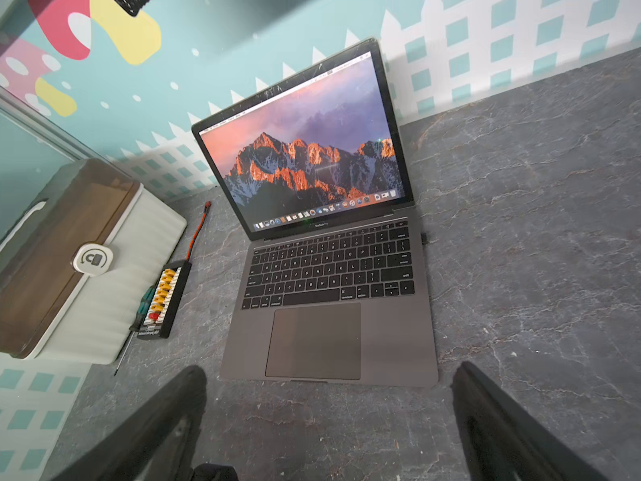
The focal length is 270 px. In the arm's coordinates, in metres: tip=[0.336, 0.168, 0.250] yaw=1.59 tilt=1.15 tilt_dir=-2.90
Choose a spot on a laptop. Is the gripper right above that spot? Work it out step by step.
Laptop: pixel (303, 152)
Spot straight below the gripper: (434, 426)
Offset right in the image ≈ -0.101 m
Offset up in the image ≈ 0.312 m
Image right, in the arm's axes = (cos(yaw), sin(yaw)) = (cos(1.59), sin(1.59)) = (-0.019, 1.000)
Image up, in the arm's axes = (-sin(yaw), cos(yaw)) = (-1.000, -0.019)
Move = offset right * image right + offset up * image up = -0.101 * (-0.019, 1.000) + 0.312 * (-1.000, -0.019) = (-0.310, -0.107) m
Target = tip + move = (0.336, 0.168) + (-0.310, -0.107) = (0.026, 0.061) m
Length of the move = sqrt((-0.310)^2 + (-0.107)^2) = 0.328 m
Lined up (within 0.02 m)? 0.328 >= 0.02, so no
